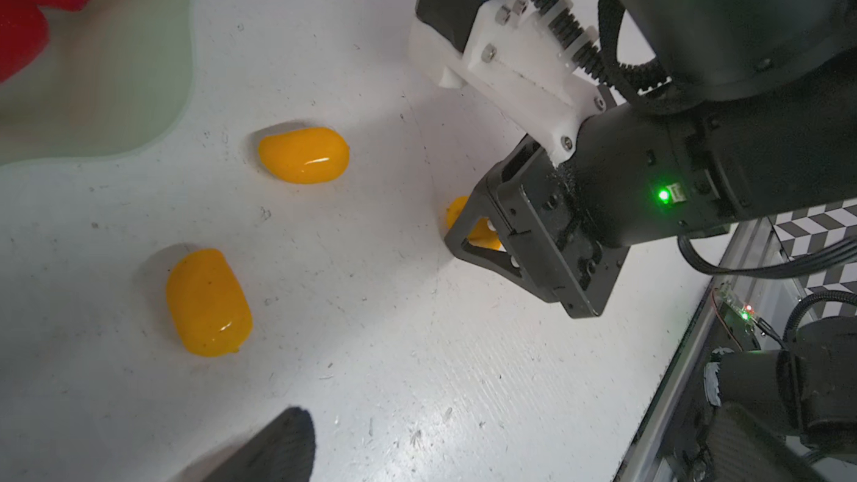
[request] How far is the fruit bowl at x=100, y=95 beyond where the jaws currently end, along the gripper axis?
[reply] It's 2.7 inches.
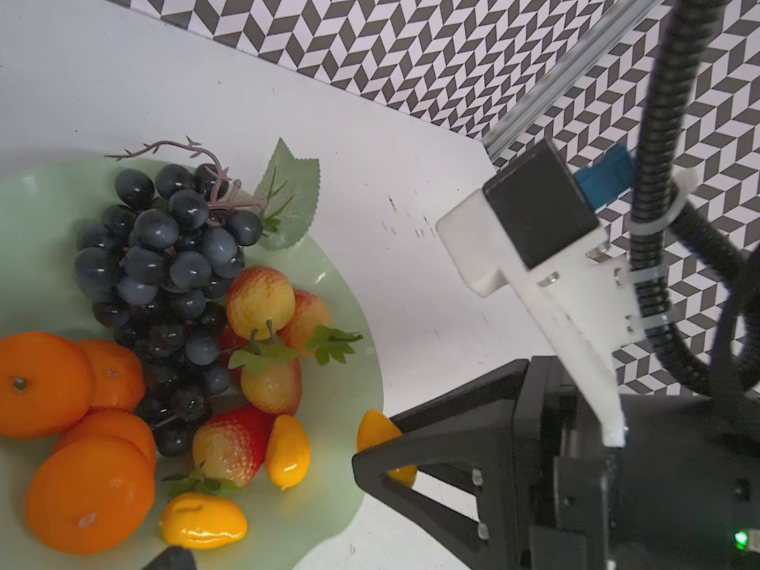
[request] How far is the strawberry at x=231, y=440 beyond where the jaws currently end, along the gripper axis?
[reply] It's 4.5 inches.
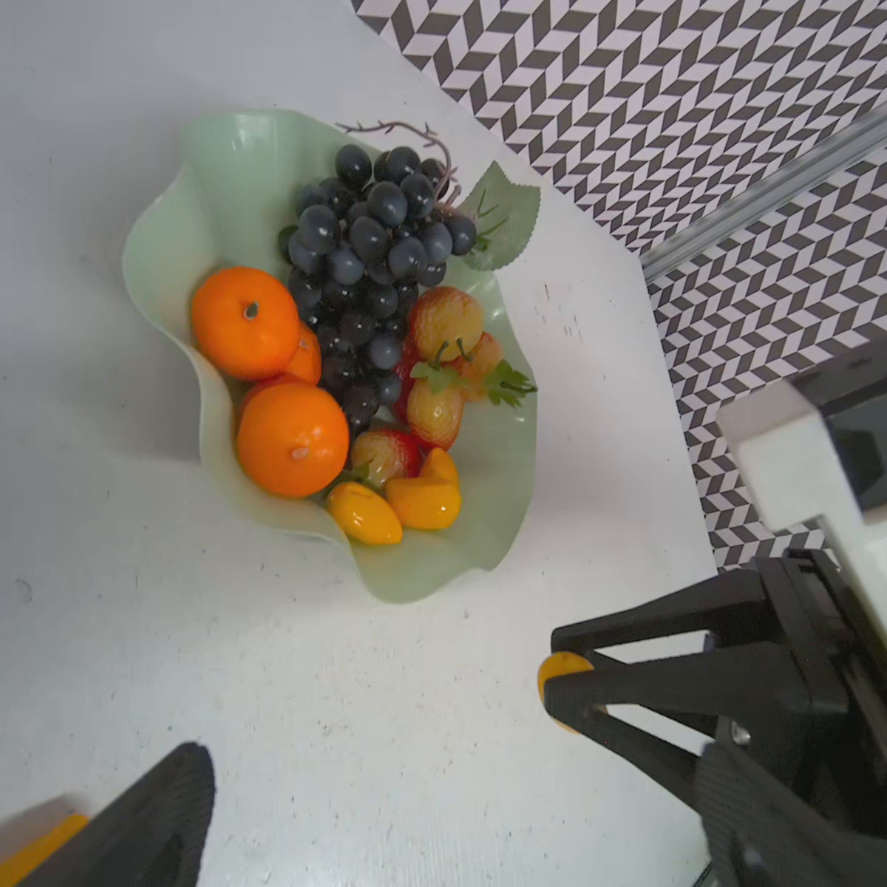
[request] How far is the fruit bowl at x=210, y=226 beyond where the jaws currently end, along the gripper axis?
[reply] It's 6.6 inches.
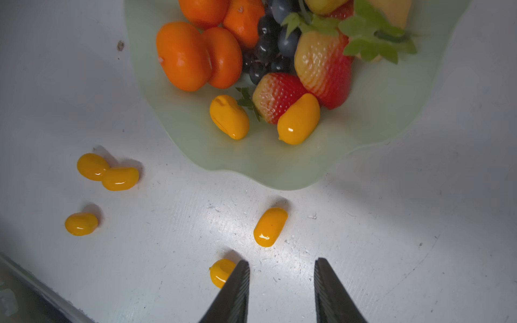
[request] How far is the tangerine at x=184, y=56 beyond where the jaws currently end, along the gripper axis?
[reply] It's 3.3 inches.
